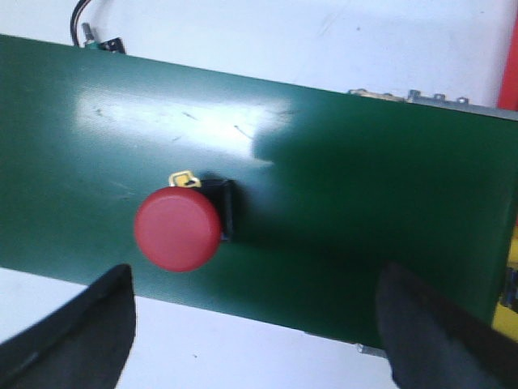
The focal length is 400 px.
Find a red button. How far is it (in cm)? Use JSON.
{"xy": [176, 222], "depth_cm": 15.9}
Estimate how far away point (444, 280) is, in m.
0.241
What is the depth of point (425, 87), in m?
0.299
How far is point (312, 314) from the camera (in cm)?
24.8
